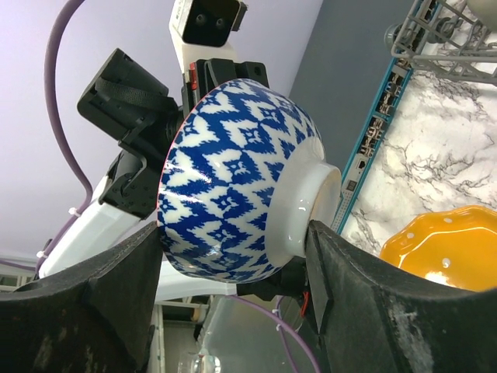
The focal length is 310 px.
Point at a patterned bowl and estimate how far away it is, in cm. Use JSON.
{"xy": [247, 178], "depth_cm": 12.5}
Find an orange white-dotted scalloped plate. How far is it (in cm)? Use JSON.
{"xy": [447, 248], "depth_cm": 28.8}
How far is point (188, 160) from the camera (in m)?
0.12
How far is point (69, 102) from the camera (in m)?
0.61
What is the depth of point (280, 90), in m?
0.71
